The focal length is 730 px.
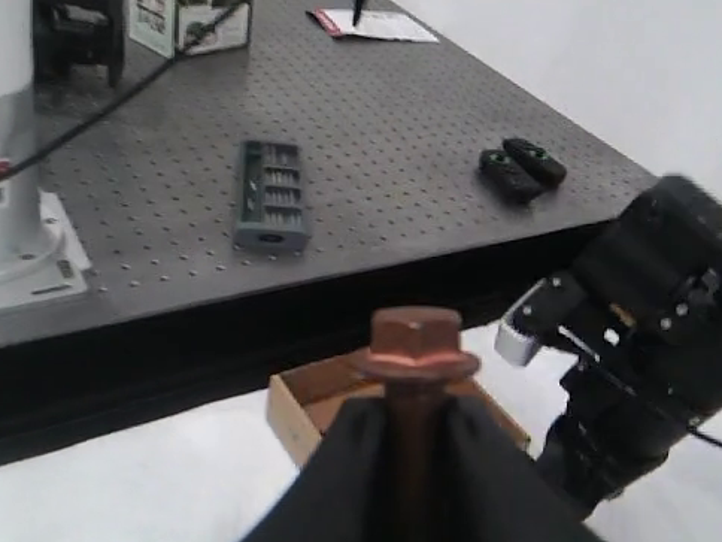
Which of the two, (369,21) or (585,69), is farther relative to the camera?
(369,21)

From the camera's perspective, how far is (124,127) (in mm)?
820

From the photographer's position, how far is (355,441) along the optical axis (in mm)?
99

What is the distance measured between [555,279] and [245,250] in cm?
36.6

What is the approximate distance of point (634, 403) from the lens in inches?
14.09

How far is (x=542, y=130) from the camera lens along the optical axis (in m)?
1.009

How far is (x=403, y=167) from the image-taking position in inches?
33.73

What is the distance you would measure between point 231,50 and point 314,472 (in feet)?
3.367

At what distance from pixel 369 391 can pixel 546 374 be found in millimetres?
176

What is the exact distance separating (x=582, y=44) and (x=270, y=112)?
1.479ft

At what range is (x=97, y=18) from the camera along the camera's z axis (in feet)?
2.795

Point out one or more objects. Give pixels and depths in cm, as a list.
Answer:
- bolt (413, 350): 10.8 cm

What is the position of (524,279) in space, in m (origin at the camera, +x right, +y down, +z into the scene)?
(0.186, 0.010, 0.828)

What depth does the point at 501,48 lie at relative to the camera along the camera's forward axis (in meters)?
1.152

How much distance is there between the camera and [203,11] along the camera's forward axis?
978 millimetres

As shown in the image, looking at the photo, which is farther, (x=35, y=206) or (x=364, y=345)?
(x=364, y=345)

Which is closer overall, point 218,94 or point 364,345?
point 364,345

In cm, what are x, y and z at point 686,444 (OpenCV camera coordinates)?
(28.9, 15.4, 64.6)
